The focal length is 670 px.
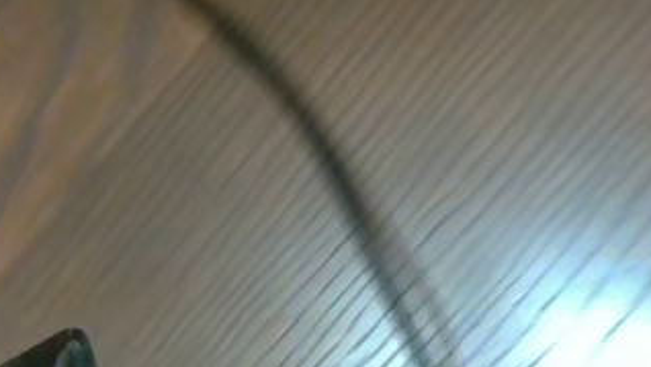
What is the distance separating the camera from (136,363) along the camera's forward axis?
22.8 centimetres

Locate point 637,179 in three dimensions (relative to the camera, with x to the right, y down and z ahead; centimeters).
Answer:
(9.4, -0.1, 19.1)

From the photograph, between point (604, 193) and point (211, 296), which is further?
point (211, 296)

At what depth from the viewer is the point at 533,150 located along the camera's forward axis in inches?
7.57

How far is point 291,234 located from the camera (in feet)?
0.68

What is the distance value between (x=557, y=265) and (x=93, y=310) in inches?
5.85

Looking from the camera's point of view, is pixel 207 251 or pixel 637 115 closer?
pixel 637 115

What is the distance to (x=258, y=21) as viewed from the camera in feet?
0.62

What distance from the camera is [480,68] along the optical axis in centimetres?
18.7

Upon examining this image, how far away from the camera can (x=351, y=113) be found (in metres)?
0.20

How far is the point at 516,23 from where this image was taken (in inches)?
7.17

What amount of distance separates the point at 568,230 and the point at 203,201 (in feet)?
0.37

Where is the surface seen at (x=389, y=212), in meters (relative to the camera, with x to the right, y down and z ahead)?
(0.020, 0.009, 0.203)

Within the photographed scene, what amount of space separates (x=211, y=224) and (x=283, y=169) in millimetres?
29

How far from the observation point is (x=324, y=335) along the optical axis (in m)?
0.22

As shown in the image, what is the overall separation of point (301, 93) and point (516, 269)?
8.6 centimetres

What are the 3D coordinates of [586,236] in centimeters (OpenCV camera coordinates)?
(8.1, 1.6, 19.9)

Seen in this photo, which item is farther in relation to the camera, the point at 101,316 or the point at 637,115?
the point at 101,316

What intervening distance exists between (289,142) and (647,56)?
0.11 m

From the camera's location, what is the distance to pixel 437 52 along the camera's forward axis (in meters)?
0.19

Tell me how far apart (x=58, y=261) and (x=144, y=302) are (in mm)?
29
